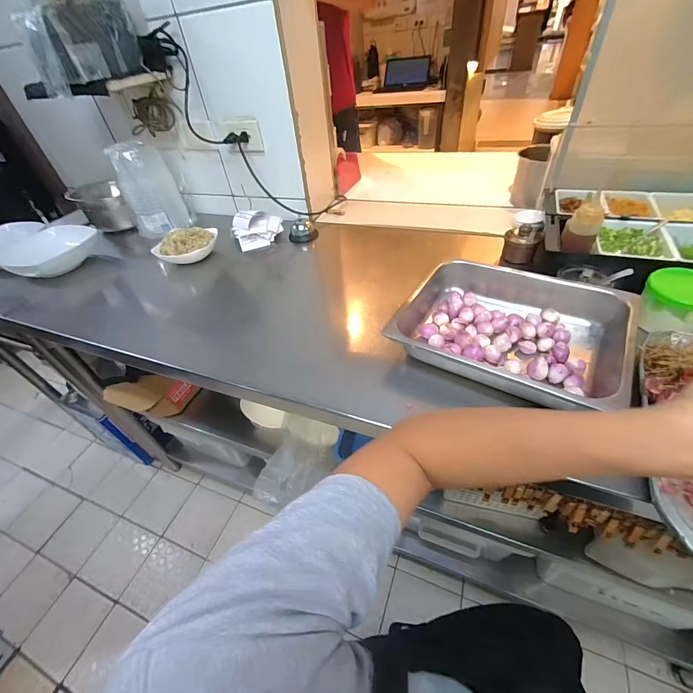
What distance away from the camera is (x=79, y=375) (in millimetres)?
1051

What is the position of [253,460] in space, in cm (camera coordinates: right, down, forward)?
(-35.6, 43.5, 125.7)

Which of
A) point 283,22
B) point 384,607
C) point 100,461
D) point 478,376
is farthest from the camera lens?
point 100,461

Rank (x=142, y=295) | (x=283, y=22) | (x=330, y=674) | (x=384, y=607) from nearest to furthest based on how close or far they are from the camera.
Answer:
1. (x=330, y=674)
2. (x=283, y=22)
3. (x=384, y=607)
4. (x=142, y=295)

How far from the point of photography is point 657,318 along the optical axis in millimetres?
541

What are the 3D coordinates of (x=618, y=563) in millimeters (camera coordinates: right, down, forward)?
(484, 386, 593)

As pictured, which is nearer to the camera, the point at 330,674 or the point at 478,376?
the point at 330,674

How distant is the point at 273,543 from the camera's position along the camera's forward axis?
20.4 centimetres

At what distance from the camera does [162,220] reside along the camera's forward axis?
100.1 centimetres

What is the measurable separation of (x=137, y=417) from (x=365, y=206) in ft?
3.918

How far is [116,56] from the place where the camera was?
764 millimetres

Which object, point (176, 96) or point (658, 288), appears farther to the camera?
point (176, 96)

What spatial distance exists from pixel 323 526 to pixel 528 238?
736 mm

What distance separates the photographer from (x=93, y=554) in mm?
1221

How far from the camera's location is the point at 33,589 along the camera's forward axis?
1.152 meters

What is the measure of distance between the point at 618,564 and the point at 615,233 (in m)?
0.620

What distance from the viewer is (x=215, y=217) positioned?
1.121m

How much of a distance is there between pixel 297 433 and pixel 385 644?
0.439 m

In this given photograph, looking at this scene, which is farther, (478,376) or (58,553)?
(58,553)

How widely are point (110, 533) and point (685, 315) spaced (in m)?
1.783

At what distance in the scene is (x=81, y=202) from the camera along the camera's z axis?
1.084 m

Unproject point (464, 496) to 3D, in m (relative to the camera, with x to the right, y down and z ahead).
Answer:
(0.251, 0.319, 0.704)

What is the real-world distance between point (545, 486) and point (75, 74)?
3.931ft
